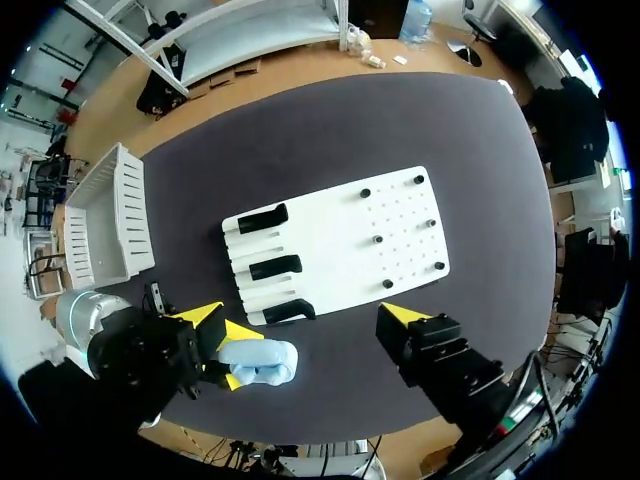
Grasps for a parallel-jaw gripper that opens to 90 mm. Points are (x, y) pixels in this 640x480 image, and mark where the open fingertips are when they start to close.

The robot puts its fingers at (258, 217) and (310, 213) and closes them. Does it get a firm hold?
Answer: No

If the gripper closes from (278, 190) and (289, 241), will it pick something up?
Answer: Yes

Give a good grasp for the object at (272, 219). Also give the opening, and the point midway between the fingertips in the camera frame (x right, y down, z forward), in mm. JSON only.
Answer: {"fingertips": [[262, 205], [270, 236]], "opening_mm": 42, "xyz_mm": [-52, -16, 268]}

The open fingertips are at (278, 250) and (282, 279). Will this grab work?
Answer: Yes

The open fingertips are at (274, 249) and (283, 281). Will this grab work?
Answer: Yes

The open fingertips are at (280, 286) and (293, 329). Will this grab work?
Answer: Yes

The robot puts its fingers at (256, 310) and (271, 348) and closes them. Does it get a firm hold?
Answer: No

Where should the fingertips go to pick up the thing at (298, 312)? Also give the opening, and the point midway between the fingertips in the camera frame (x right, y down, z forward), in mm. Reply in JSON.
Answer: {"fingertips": [[286, 293], [295, 322]], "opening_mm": 43, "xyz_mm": [-22, 97, 264]}

